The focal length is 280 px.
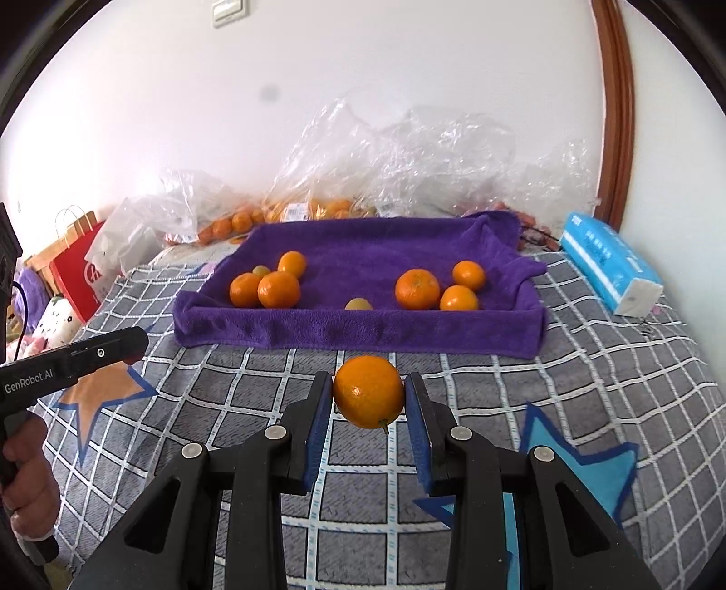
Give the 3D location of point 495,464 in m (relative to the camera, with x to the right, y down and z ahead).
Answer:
(0.034, 0.041, 0.061)

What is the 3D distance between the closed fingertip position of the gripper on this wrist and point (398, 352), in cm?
10.3

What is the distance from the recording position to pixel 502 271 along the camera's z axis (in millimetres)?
271

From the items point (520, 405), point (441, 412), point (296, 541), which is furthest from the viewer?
point (520, 405)

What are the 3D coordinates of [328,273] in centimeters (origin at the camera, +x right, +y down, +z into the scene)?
(-4.6, -4.2, 32.6)

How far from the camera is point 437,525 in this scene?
114 millimetres

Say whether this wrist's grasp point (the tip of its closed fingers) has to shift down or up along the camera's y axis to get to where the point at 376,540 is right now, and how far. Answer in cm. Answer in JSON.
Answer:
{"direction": "down", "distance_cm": 8.5}

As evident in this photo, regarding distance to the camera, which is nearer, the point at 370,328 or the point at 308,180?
the point at 370,328

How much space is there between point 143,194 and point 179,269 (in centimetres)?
42.5

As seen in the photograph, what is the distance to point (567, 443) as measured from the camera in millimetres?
142

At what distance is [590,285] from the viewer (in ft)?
0.85

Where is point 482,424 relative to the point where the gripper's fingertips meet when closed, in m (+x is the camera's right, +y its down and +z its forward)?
(0.077, 0.041, 0.039)

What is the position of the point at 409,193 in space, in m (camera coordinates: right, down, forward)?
(0.061, -0.172, 0.387)

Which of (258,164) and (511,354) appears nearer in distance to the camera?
(511,354)

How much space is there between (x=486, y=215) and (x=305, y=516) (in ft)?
1.32

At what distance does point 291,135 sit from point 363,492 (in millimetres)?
564

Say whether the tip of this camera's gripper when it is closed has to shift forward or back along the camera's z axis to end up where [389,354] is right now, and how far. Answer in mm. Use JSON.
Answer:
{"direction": "forward", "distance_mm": 100}

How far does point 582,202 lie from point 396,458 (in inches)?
20.15

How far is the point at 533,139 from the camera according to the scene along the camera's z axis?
40.1cm

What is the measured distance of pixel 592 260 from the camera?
0.27 metres

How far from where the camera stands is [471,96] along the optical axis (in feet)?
1.23

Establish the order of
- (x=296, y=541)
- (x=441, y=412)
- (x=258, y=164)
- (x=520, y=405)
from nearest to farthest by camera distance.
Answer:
(x=441, y=412) < (x=296, y=541) < (x=520, y=405) < (x=258, y=164)

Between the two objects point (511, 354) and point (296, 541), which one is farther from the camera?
point (511, 354)

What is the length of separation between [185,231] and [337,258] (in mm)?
302

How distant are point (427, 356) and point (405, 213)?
0.25m

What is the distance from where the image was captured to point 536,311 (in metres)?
0.20

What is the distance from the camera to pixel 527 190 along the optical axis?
1.289ft
